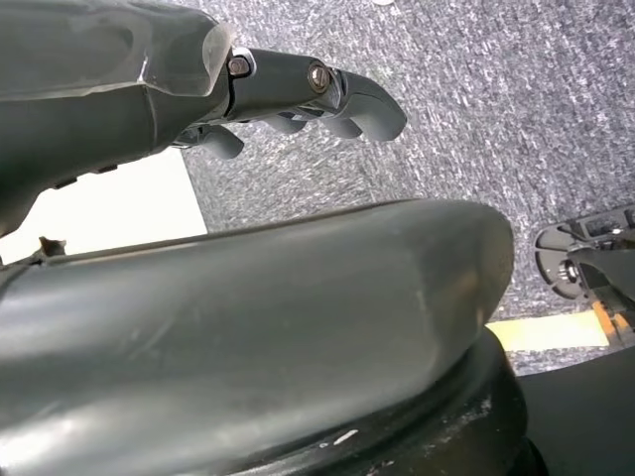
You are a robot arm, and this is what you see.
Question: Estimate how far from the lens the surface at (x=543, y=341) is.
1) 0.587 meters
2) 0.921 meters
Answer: 1

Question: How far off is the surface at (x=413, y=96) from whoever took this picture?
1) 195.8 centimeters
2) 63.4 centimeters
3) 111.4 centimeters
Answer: 2

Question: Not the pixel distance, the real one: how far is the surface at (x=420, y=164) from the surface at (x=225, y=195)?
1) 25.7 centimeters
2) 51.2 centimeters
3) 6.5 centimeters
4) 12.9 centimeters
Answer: 2

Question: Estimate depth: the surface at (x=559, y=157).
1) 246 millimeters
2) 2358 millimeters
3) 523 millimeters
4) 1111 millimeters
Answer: 3

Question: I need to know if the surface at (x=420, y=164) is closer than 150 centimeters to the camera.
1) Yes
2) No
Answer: 1

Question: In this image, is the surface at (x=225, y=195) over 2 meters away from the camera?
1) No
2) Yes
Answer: 1

